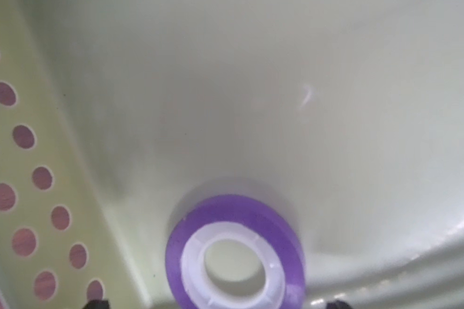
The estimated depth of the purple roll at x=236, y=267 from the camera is 12 centimetres.
